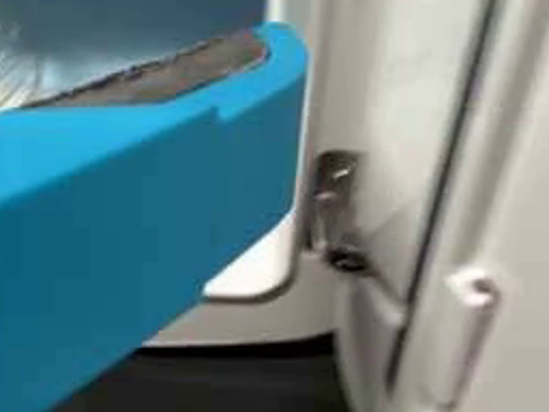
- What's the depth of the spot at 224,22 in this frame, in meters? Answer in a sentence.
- The range from the camera to the spot at 224,22 is 0.337 meters.
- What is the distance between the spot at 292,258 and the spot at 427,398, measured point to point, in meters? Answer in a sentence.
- The straight-line distance between the spot at 292,258 and the spot at 427,398 is 0.053 meters.
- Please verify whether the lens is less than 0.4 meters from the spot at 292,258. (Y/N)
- Y.
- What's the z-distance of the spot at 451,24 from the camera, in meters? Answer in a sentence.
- The camera sees the spot at 451,24 at a depth of 0.164 meters.
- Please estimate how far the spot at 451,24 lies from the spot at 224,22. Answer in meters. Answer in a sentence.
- The segment joining the spot at 451,24 and the spot at 224,22 has a length of 0.184 meters.
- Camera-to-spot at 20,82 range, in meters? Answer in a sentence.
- From the look of it, the spot at 20,82 is 0.309 meters from the camera.
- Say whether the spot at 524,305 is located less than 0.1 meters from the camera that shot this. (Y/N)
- N.
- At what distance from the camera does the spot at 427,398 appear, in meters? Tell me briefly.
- The depth at the spot at 427,398 is 0.207 meters.
